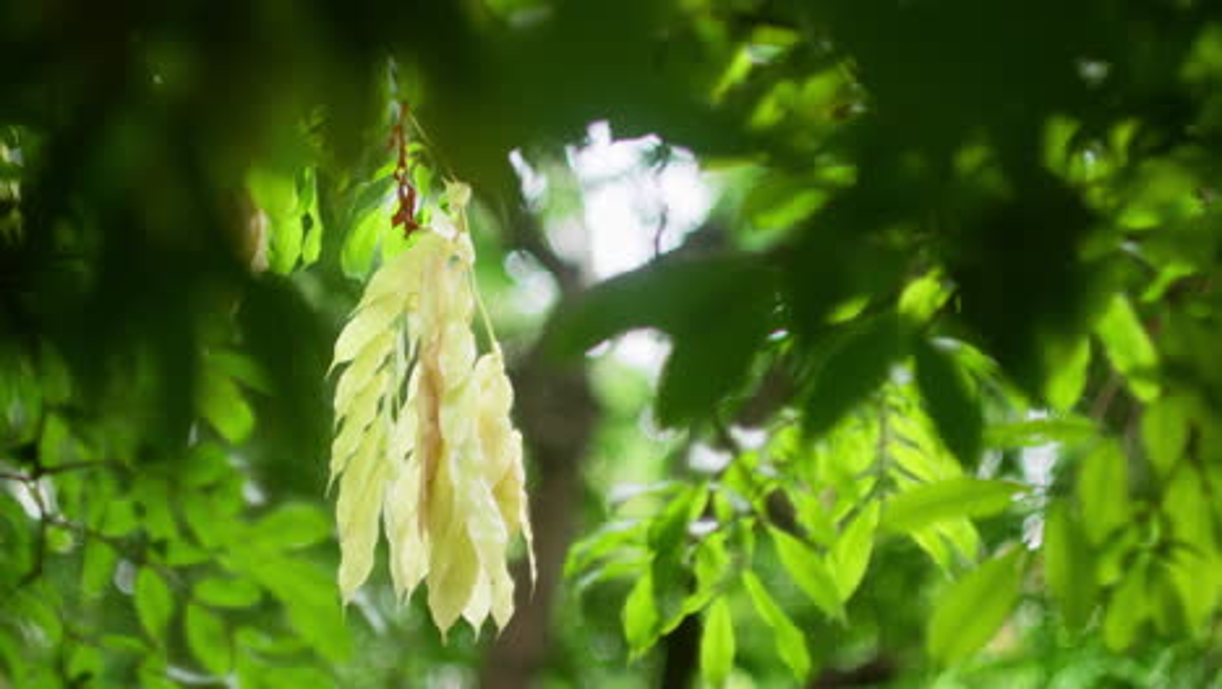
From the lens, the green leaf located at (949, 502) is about 138.2 cm away.
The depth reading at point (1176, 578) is 133.4 cm.
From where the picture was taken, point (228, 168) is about 79.9 cm away.
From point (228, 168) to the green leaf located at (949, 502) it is 69.9 cm.
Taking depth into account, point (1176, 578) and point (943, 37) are 61.5 cm apart.
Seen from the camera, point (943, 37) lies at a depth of 81.8 cm.
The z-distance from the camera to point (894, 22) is 82.6 cm.
